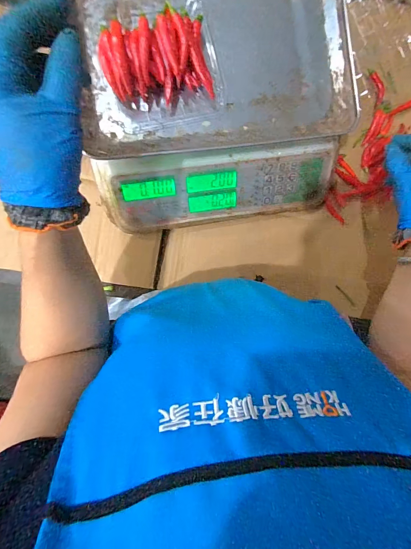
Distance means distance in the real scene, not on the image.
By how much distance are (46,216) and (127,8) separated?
0.910 ft

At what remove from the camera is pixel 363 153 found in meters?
0.452

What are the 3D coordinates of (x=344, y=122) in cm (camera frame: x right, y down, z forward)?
(16.9, -18.5, 32.7)

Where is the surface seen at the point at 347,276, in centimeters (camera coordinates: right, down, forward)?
(23.4, 0.1, 46.9)

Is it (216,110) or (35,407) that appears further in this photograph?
(216,110)

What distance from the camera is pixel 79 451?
0.591 feet

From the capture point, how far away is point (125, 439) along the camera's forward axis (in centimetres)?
18.2

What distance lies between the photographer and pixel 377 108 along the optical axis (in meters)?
0.435

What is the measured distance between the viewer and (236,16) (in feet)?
1.027

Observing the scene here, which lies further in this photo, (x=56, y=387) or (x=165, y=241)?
(x=165, y=241)

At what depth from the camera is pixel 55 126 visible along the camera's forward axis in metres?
0.187

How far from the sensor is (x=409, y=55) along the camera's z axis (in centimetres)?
42.3

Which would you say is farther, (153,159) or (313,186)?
(313,186)

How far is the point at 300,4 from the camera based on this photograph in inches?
12.35

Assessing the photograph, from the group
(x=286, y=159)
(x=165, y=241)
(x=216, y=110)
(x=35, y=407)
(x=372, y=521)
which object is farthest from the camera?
(x=165, y=241)

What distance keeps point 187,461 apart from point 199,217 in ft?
1.021

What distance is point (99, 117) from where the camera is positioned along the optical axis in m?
0.316

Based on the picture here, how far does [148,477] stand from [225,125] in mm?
330

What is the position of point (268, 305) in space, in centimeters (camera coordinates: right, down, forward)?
(6.6, 3.0, 30.1)

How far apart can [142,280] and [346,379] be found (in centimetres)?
31.7

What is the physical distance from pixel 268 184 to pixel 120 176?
0.199 meters

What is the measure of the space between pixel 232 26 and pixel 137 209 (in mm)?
250

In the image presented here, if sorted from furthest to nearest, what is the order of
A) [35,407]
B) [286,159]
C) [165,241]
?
[165,241]
[286,159]
[35,407]
